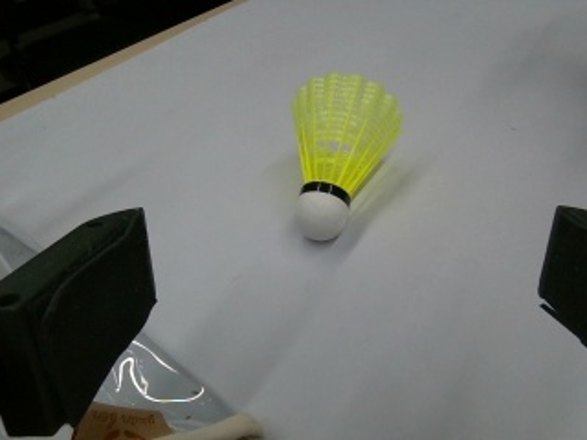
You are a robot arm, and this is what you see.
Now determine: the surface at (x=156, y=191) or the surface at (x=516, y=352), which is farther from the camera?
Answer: The surface at (x=156, y=191).
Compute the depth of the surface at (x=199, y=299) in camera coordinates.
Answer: 18.6 cm.
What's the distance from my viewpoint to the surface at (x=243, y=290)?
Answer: 18.7 cm.
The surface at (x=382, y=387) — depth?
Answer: 14.6 cm.
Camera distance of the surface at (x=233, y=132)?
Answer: 29.3 cm.
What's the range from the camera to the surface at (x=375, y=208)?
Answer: 21.7 cm.
